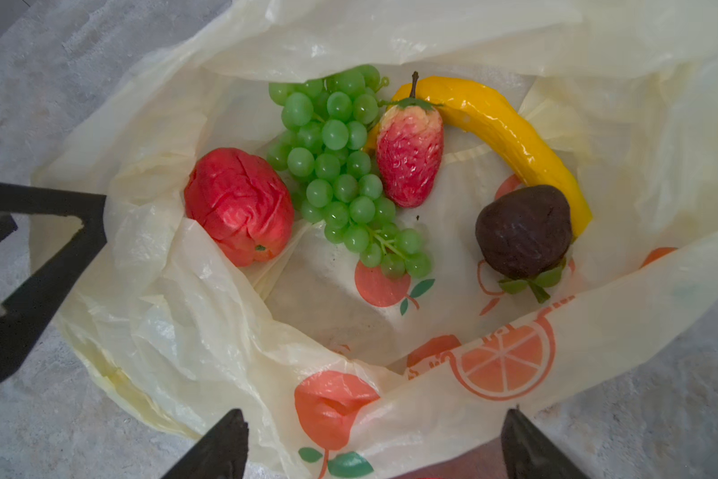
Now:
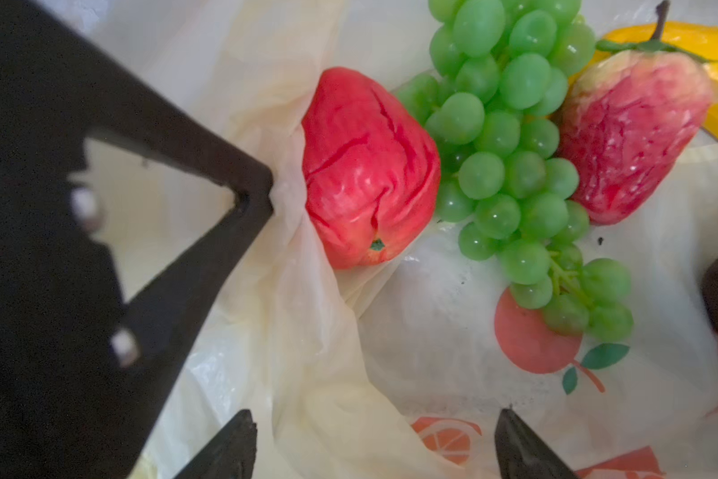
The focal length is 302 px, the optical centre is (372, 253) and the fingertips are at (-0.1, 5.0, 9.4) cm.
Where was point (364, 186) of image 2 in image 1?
[235, 218]
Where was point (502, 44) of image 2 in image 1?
[322, 113]
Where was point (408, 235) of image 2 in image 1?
[280, 238]
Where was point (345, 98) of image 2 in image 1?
[219, 168]
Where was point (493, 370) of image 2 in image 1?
[354, 308]
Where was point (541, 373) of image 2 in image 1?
[386, 306]
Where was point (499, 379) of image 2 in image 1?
[358, 314]
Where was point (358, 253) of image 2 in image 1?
[248, 254]
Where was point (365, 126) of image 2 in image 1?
[231, 184]
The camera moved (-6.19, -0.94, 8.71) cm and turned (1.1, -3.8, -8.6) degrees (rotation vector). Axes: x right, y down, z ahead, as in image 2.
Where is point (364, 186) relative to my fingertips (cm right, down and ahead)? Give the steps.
Same point in image 1: (235, 218)
Lens distortion: small
With the camera's turn undone = (235, 218) rotated by (-1.1, 3.8, 8.6) degrees = (265, 207)
Shift in x = 265 - 364 = -99 px
Pixels from centre = 265 - 372 = -107 px
Depth = (focal length * move right - pixels from centre * move ahead) / shift = (302 * (-6.19) - (-107) * 8.71) / (-99) = (-1869.38 - (-931.97)) / (-99) = -937.41 / (-99) = 9.5 cm
Right of the camera = (x - centre x) * depth / focal length = (364 - 372) * 9.5 / 302 = -0.3 cm
Down from the camera = (y - centre y) * depth / focal length = (186 - 253) * 9.5 / 302 = -2.1 cm
Offset = (right, down, depth) - fingertips = (-0.3, -2.1, 9.5) - (-0.1, 5.0, 9.4) = (-0.2, -7.1, 0.1) cm
Between the fingers? no
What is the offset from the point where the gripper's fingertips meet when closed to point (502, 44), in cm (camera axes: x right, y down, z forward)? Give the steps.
Same point in image 1: (322, 113)
Lens distortion: small
With the camera's turn undone = (322, 113) rotated by (-1.1, 3.8, 8.6) degrees = (363, 117)
Shift in x = 363 - 502 = -139 px
Pixels from centre = 363 - 372 = -9 px
Depth = (focal length * move right - pixels from centre * move ahead) / shift = (302 * (-6.19) - (-9) * 8.71) / (-139) = (-1869.38 - (-78.39)) / (-139) = -1790.99 / (-139) = 12.9 cm
Right of the camera ~ 5.6 cm
Down from the camera ~ -8.4 cm
Offset = (right, down, depth) - fingertips = (5.6, -8.4, 12.9) - (-0.1, 5.0, 9.4) = (5.7, -13.4, 3.5) cm
Between the fingers? no
